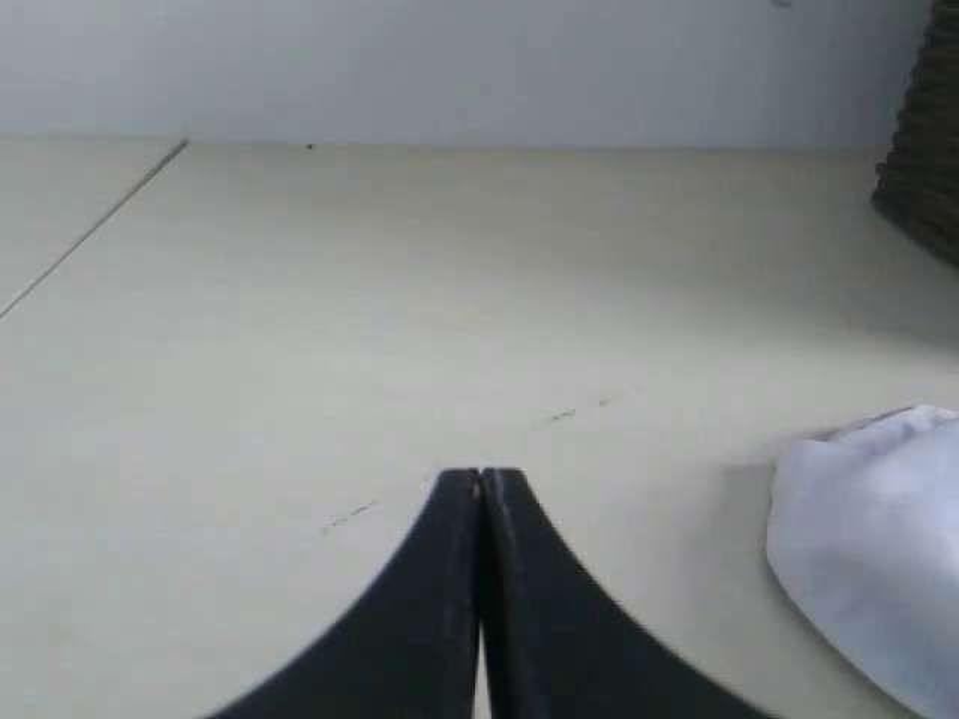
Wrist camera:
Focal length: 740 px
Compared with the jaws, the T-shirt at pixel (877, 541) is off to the right.
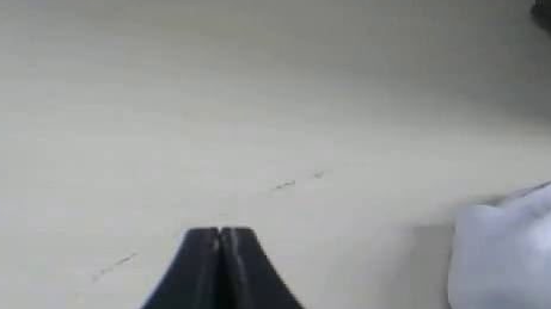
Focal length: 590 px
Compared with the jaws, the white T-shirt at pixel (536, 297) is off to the right.
